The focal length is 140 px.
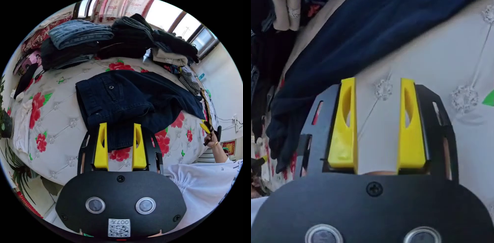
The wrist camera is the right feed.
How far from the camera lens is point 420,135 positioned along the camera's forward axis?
0.249ft

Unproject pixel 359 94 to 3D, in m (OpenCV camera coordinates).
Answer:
(-0.023, -0.046, 0.236)

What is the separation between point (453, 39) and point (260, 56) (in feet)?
2.687

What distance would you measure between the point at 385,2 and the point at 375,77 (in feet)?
0.481

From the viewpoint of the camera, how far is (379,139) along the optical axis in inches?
8.16

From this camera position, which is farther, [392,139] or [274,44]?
[274,44]

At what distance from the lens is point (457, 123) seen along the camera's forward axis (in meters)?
0.140

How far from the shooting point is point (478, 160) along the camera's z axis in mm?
126

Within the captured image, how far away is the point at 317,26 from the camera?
0.394 m

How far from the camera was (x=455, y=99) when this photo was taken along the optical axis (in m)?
0.140

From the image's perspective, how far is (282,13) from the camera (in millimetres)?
344

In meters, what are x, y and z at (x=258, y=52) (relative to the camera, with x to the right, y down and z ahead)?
(-0.593, -0.307, 0.496)

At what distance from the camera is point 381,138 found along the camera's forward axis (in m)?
0.205

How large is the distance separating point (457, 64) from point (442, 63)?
19mm

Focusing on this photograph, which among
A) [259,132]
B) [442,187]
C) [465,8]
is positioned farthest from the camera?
[259,132]

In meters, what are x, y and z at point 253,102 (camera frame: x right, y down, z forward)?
(-0.723, -0.063, 0.655)

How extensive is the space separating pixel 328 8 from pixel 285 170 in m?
0.669

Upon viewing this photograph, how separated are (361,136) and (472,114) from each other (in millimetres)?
165

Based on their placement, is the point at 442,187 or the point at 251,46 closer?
the point at 442,187

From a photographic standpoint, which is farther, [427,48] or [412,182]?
[427,48]

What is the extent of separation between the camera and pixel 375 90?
21.2cm

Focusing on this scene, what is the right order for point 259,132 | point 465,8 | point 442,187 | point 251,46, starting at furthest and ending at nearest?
point 259,132 → point 251,46 → point 465,8 → point 442,187

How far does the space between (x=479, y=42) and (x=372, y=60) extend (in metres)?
0.161
